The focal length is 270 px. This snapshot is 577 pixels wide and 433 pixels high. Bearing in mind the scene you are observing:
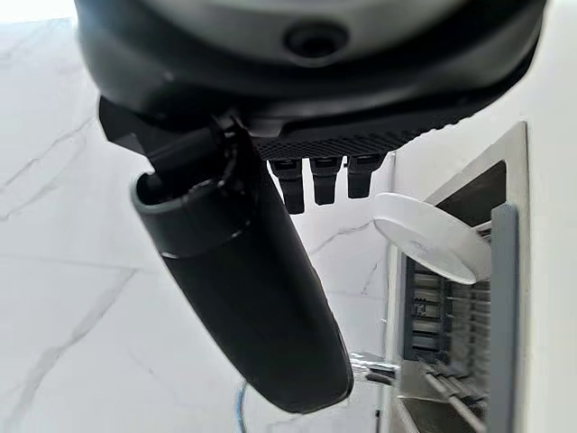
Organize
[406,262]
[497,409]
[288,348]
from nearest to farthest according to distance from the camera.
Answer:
[288,348]
[497,409]
[406,262]

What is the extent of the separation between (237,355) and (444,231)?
284mm

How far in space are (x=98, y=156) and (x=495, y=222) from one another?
35.06 inches

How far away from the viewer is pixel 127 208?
0.71m

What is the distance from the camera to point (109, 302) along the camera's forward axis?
0.66m

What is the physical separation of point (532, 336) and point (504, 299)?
30mm

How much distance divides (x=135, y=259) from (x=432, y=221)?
2.173 feet

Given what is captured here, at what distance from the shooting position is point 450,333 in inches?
17.74

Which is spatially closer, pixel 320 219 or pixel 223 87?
pixel 223 87

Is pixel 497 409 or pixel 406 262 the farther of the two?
pixel 406 262

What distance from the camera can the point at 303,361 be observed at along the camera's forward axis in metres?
0.07

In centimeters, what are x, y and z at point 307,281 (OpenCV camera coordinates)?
(0.5, 1.5, 7.0)

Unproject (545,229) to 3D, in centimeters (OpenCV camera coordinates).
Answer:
(17.6, 0.3, 18.2)

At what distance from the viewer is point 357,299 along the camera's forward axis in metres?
0.63

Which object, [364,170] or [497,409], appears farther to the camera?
[497,409]

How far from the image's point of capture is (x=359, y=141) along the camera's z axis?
2.99 inches

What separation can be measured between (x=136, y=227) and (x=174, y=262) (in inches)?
28.76

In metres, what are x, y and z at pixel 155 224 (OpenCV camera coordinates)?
(-0.027, 0.000, 0.056)

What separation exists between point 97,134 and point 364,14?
0.93 m

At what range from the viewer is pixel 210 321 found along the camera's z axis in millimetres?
67

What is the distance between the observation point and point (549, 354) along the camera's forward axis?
0.17 m

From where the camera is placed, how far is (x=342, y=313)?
0.63 metres

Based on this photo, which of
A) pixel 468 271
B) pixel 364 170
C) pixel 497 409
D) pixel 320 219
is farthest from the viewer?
pixel 320 219
